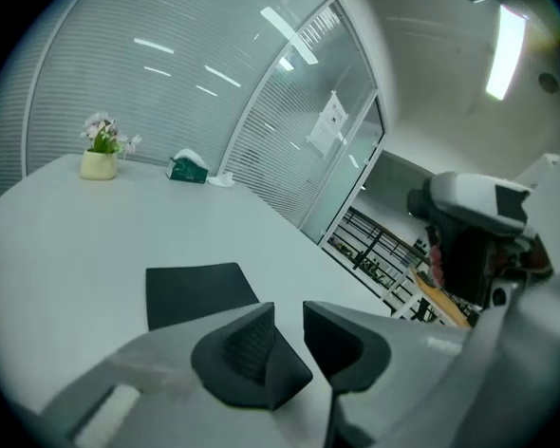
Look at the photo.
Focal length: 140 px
[request] Has the flat black rectangular notebook seen at (199, 291) got more than 74mm of space between it and the camera? Write 1 for yes and 0 for no.
[reply] 1
[request] For this image, determine the depth of the loose white tissue seen at (222, 180). In mm, please.
[reply] 658mm
[request] Estimate the camera's range to the spot at (357, 142). In mm, please.
[reply] 1400mm
[request] what's the gap in depth from the spot at (302, 274) to the dark green tissue box seen at (187, 168)
In mm, please.
[reply] 151mm
[request] How far is the spot at (313, 274) from where the picture was taken (mm)?
[reply] 350mm
[request] distance camera the spot at (191, 190)
In mm, please.
[reply] 459mm
[request] Which one is more distant from the lens: the spot at (336, 103) or the spot at (354, 156)?
[reply] the spot at (354, 156)
